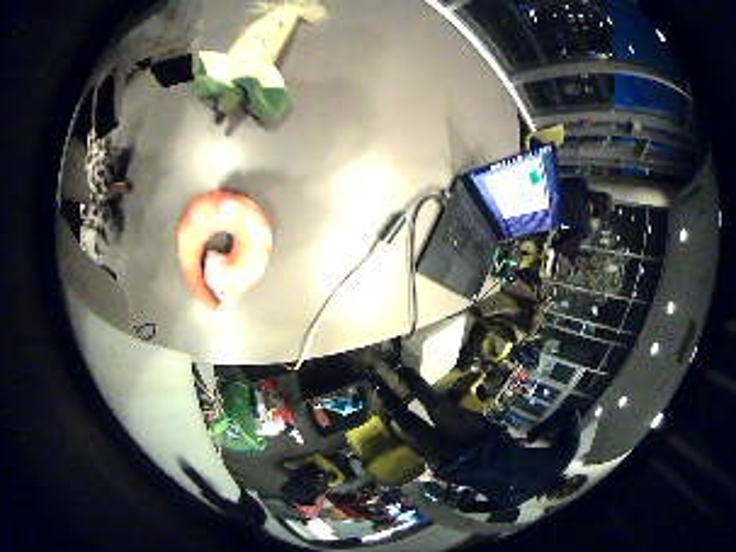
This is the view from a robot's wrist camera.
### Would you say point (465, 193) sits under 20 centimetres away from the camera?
Nope

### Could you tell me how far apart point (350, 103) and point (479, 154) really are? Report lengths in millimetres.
422 millimetres

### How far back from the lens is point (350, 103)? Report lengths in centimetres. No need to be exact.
20 centimetres

